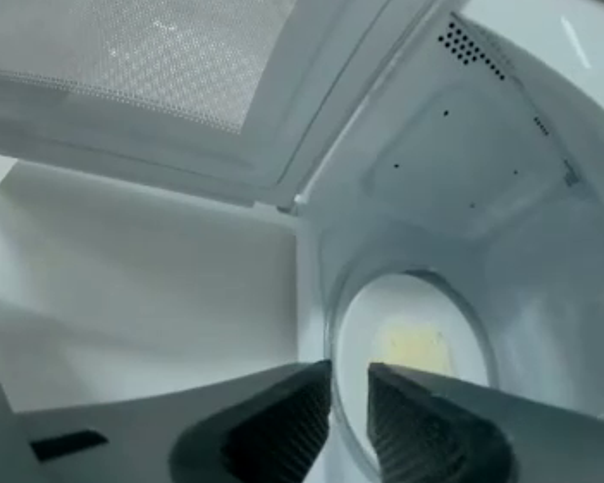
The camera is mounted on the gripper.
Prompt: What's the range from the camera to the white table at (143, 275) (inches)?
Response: 7.3 inches from the camera.

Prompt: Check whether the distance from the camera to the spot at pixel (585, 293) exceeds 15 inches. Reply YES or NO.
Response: NO

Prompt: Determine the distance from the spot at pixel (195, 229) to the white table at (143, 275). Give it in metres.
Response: approx 0.057 metres

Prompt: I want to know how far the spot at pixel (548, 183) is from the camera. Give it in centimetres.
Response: The camera is 20.2 centimetres from the spot at pixel (548, 183).

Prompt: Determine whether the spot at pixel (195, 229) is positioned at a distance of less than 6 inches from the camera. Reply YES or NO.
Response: NO

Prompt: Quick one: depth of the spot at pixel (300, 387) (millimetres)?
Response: Its depth is about 85 millimetres.

